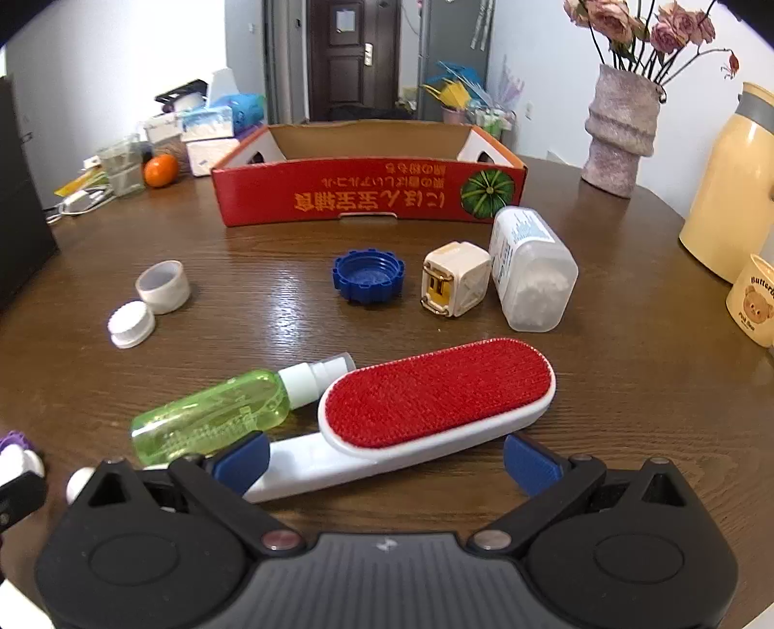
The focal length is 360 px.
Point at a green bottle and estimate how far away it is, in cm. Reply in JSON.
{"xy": [213, 418], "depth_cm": 16.3}
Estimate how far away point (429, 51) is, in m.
2.162
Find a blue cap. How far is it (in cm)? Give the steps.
Position in the image: (369, 276)
Edges: (332, 276), (403, 276)
Apparent size = 403 - 332 = 71 px
Actual size ≈ 5.2 cm
Distance = focal length * actual size / apparent size = 360 * 5.2 / 71 = 26.4 cm
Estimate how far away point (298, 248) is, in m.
0.324
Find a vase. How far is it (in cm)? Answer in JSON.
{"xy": [624, 108], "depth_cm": 39.8}
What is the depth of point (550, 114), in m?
1.265
